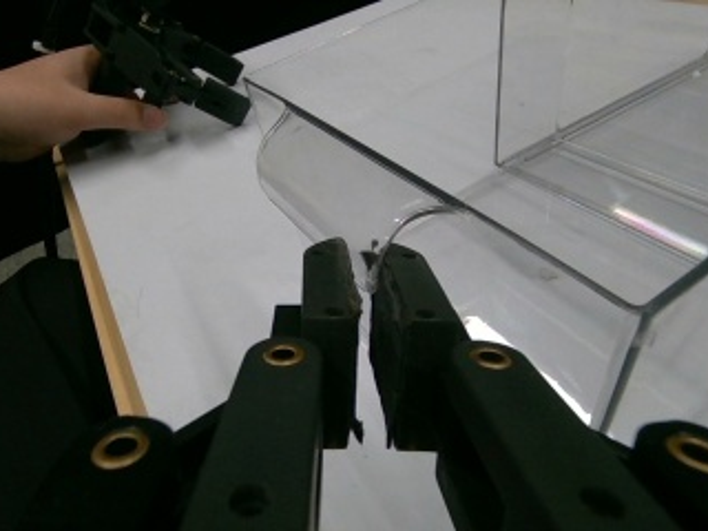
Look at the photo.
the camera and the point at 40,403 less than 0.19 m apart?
No
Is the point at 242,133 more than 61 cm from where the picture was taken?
No
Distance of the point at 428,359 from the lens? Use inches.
~3.2 in
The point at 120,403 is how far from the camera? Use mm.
~196 mm
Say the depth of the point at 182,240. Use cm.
~27.5 cm
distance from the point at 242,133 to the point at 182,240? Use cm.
~12.8 cm
